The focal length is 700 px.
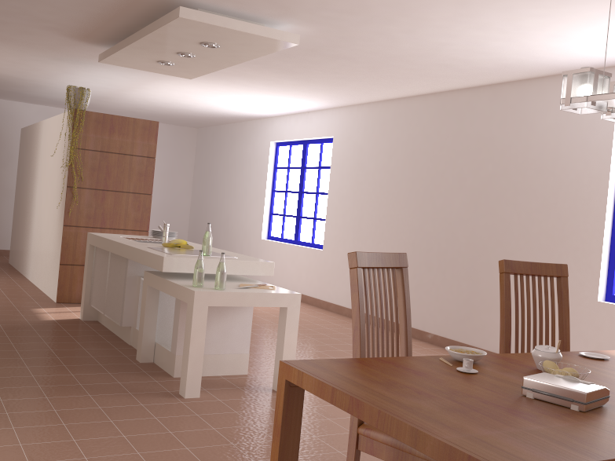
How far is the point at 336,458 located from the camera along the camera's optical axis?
3.41 meters

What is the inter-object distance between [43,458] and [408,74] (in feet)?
14.8

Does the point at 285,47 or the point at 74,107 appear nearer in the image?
the point at 285,47

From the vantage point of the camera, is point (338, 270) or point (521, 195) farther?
point (338, 270)

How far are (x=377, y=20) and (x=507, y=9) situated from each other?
2.89 feet

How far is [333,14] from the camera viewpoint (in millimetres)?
4588

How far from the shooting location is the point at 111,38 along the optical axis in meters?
5.90

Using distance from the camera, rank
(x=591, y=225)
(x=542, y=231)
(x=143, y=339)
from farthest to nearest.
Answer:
(x=542, y=231)
(x=591, y=225)
(x=143, y=339)

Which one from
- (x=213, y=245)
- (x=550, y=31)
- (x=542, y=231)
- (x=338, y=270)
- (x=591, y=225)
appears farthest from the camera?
(x=213, y=245)

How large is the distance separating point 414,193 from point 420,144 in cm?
51

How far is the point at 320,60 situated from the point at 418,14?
1707mm

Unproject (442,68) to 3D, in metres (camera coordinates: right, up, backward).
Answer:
(1.15, 1.38, -5.91)

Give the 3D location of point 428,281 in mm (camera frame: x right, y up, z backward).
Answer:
(1207, -509, -6972)

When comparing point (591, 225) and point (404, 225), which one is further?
point (404, 225)

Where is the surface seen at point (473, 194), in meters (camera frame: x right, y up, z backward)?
(1.55, 0.34, -6.50)

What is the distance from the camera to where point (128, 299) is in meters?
5.46

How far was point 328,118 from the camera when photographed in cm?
880

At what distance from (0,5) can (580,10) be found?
4052 millimetres

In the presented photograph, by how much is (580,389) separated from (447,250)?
499cm

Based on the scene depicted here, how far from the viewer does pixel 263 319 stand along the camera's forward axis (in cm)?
738

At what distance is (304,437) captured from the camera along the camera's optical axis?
12.1 feet

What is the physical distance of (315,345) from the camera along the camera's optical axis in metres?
6.19

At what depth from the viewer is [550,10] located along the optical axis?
409cm
